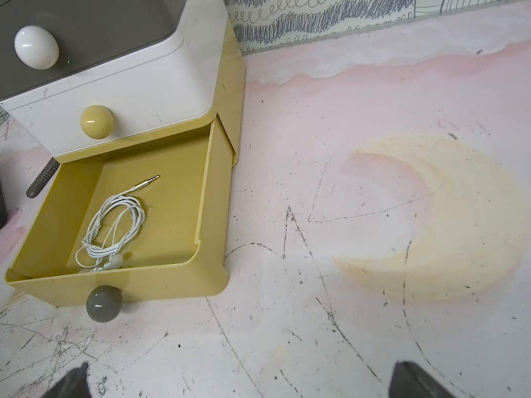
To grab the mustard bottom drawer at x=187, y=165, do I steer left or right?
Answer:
left
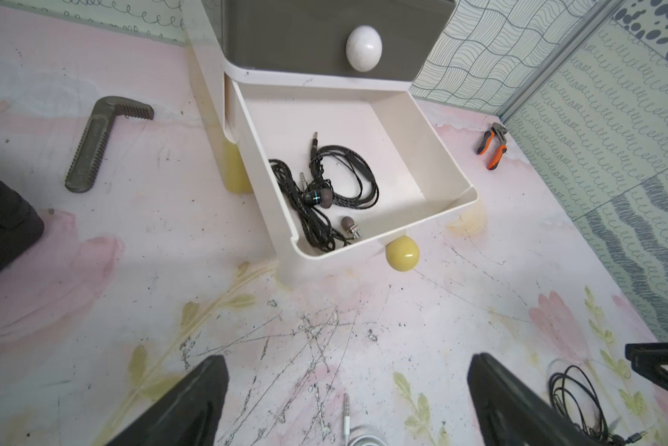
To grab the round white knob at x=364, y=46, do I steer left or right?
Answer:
right
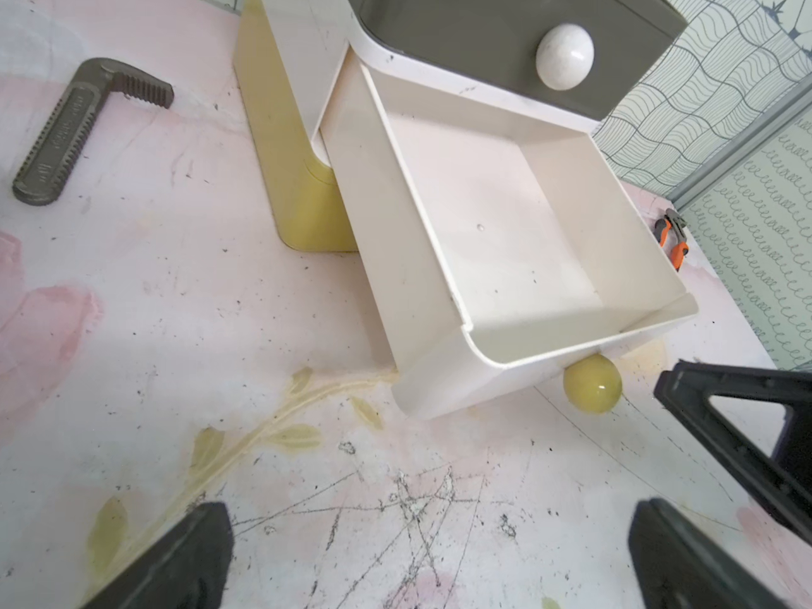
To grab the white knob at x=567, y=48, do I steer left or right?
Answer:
right
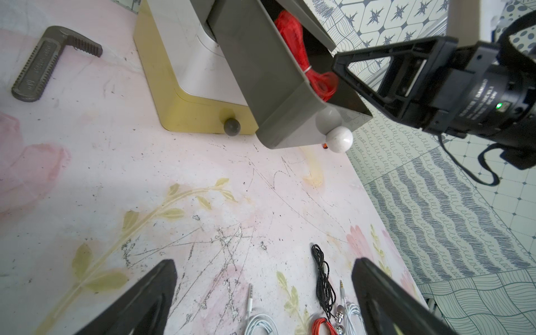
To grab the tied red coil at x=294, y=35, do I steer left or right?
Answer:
right
